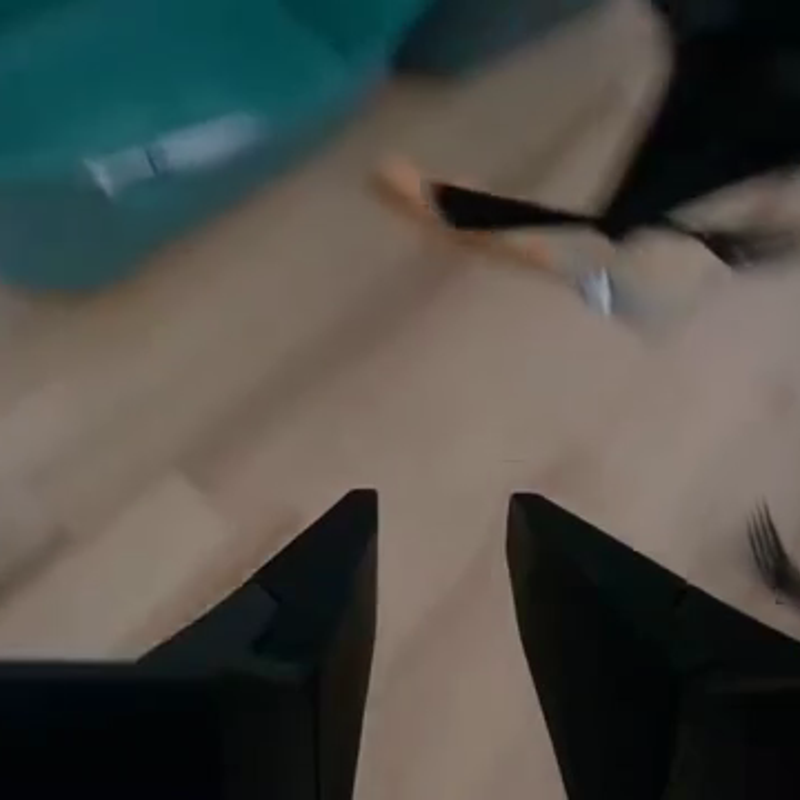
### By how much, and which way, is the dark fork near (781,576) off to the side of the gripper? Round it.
The side-to-side move that centers the gripper on the dark fork near (781,576) is 0.21 m to the right.

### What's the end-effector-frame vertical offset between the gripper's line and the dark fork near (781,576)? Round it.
The up/down offset of the dark fork near (781,576) from the tool axis, in the gripper frame, is 0.17 m down.

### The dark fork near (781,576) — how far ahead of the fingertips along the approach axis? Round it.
The along-axis distance from the fingertips to the dark fork near (781,576) works out to 0.25 m.

